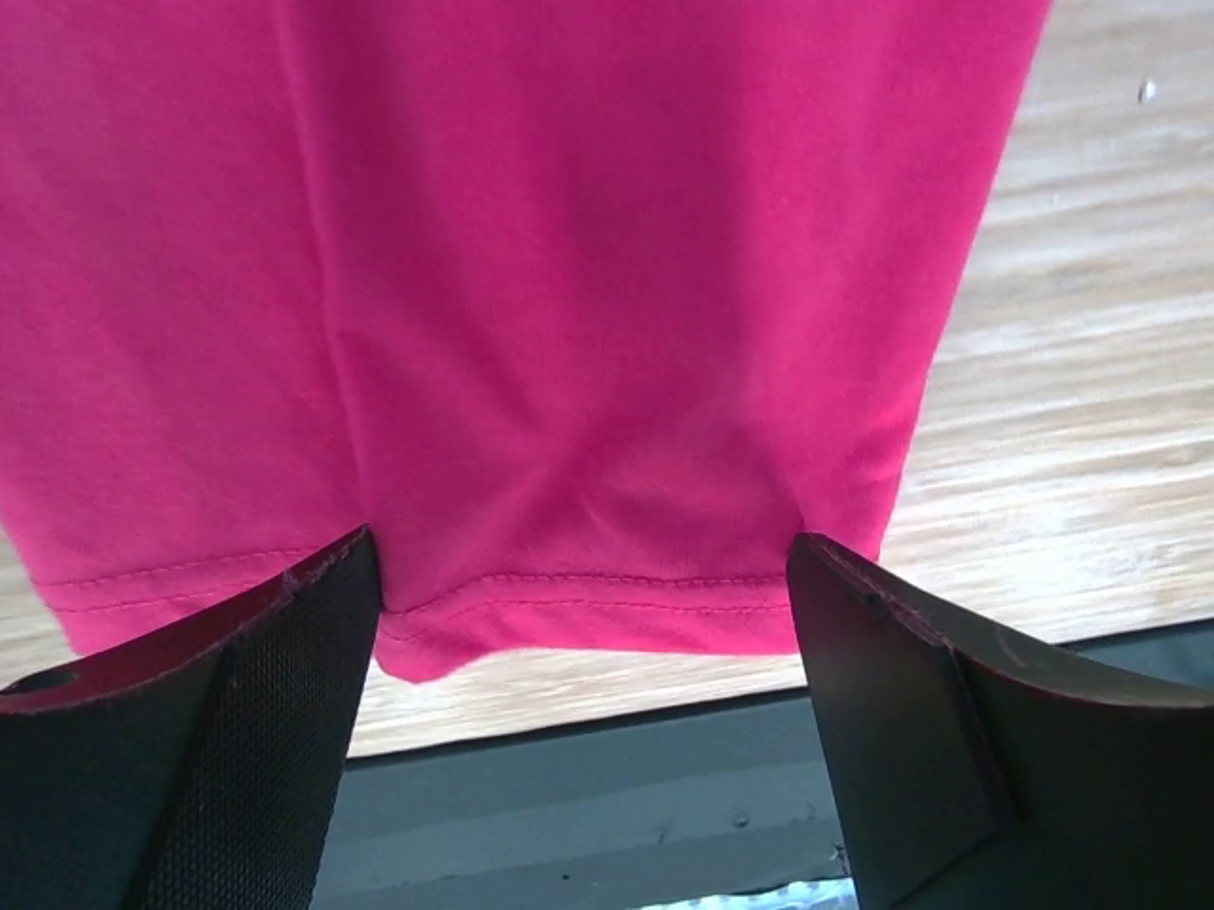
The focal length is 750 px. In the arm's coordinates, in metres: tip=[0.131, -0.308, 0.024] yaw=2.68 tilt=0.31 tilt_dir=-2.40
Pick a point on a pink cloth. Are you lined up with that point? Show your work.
Pink cloth: pixel (562, 292)
Going straight down, the gripper lands at: (590, 542)
Gap right in the image ≈ -0.004 m
Gap up in the image ≈ 0.051 m
Image right, in the arm's axes = (cos(yaw), sin(yaw)) = (cos(2.68), sin(2.68)) = (-0.895, 0.445)
Image up, in the arm's axes = (-sin(yaw), cos(yaw)) = (-0.445, -0.895)
Move = gap right * image right + gap up * image up = -0.004 * (-0.895, 0.445) + 0.051 * (-0.445, -0.895) = (-0.019, -0.047) m
New position = tip + move = (0.131, -0.308) + (-0.019, -0.047) = (0.112, -0.355) m
Distance to move = sqrt((-0.019)^2 + (-0.047)^2) = 0.051 m
Lined up (within 0.02 m)? 0.051 >= 0.02, so no
